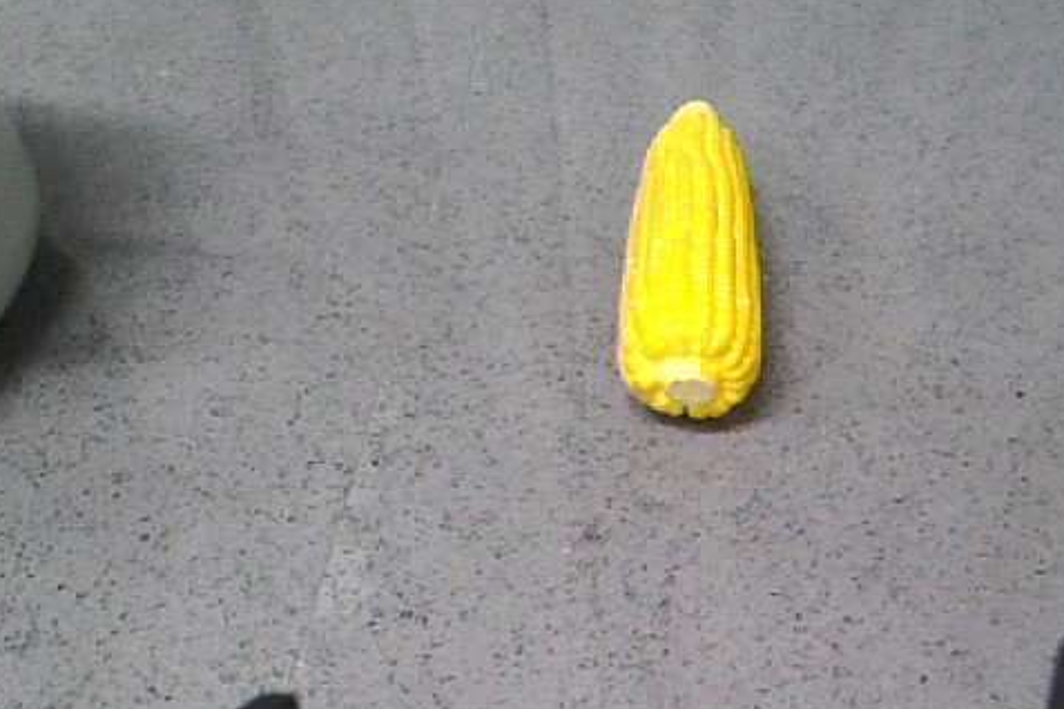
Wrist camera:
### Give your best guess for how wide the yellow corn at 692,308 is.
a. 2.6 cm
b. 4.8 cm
b. 4.8 cm

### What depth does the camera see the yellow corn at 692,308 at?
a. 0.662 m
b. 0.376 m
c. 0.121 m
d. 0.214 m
b. 0.376 m

